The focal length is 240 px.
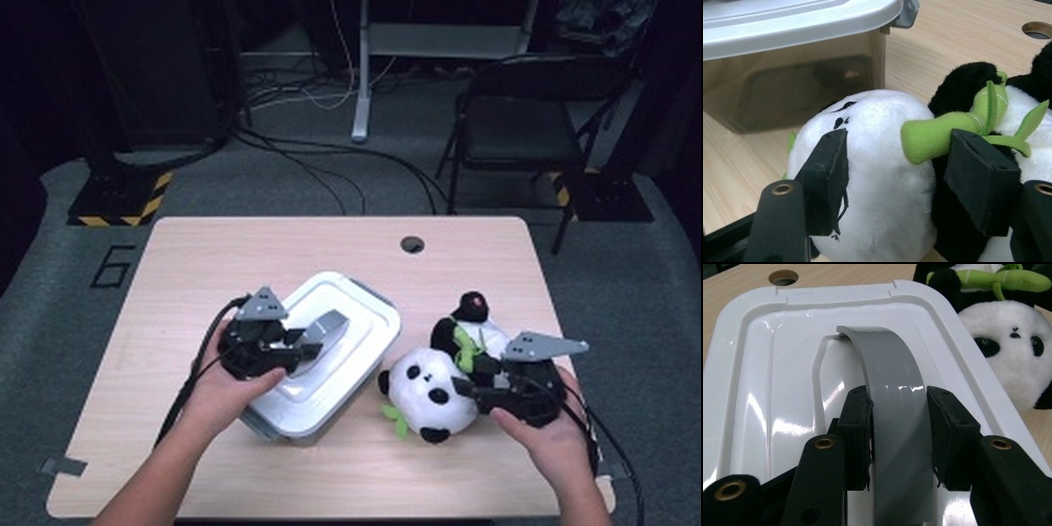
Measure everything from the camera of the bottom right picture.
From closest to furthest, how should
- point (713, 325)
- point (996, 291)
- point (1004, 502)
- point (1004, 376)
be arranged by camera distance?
1. point (1004, 502)
2. point (1004, 376)
3. point (996, 291)
4. point (713, 325)

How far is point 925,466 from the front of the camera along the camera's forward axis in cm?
8.6

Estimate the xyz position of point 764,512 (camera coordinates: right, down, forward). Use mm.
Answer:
(-29, 30, 62)

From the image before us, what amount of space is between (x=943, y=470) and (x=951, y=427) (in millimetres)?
16

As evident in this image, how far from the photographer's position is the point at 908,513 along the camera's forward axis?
0.271 feet

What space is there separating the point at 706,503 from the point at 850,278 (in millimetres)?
434

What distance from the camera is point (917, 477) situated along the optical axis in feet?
0.279

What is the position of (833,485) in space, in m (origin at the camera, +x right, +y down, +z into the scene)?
(-0.010, 0.021, 0.055)

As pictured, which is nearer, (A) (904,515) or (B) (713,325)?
(A) (904,515)

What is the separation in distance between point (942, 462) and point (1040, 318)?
223 mm

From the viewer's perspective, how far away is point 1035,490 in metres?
0.053

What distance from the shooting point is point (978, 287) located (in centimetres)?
25.6

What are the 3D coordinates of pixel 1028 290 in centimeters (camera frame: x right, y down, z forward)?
(14.4, -9.9, 22.4)

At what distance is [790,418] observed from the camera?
0.149 meters

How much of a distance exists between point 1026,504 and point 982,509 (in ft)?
0.066

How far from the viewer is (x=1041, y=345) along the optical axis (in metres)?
0.226

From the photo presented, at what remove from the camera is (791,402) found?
0.158 metres

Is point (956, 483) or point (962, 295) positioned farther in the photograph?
point (962, 295)

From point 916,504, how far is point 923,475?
0.035 feet

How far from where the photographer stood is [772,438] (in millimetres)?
136

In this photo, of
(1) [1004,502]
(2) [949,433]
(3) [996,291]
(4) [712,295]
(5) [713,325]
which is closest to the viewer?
(1) [1004,502]

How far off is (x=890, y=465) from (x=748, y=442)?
88 millimetres

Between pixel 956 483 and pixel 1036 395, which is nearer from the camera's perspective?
pixel 956 483
